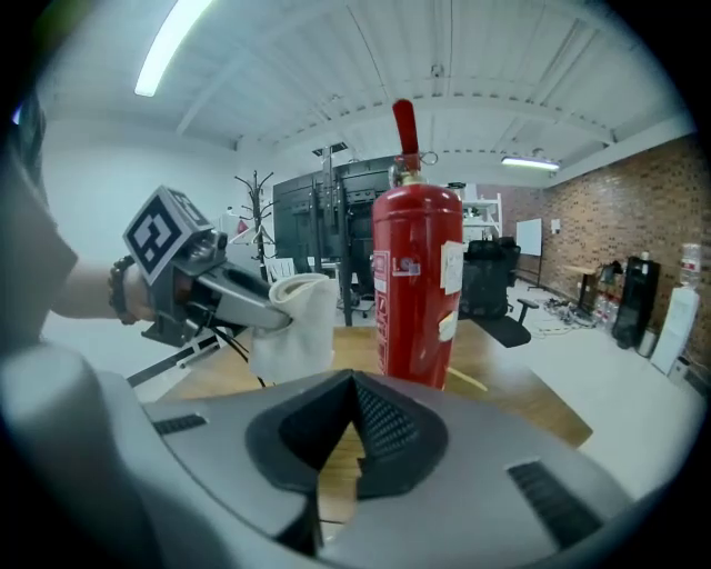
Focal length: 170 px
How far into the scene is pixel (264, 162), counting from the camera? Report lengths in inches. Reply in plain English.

Pixel (264, 162) has a depth from the camera of 91.3 in.

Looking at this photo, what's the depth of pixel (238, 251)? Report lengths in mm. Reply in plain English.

Seen from the camera, pixel (238, 251) lies at a depth of 1481 mm.

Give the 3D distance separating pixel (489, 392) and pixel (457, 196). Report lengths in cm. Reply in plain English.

Straight-line distance, pixel (489, 392) to pixel (457, 196): 41.6 cm.

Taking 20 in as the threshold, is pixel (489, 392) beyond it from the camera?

No

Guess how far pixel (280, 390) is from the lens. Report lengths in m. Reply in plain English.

Pixel (280, 390) has a depth from the camera of 0.069 m.

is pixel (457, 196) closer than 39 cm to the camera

Yes

